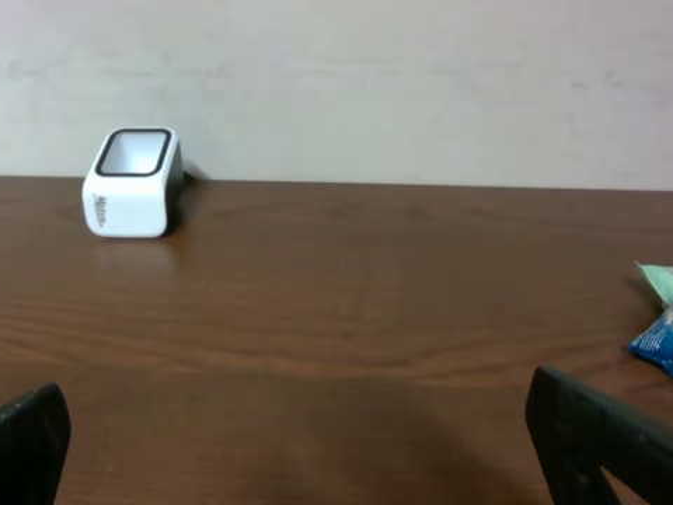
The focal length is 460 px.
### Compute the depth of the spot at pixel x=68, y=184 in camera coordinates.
570 mm

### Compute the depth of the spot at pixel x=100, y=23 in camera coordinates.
482 mm

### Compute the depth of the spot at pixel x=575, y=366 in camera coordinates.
348 mm

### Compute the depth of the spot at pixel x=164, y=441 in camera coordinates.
268 mm

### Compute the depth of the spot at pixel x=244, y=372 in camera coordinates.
322 mm

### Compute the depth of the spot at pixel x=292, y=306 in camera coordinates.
390 mm

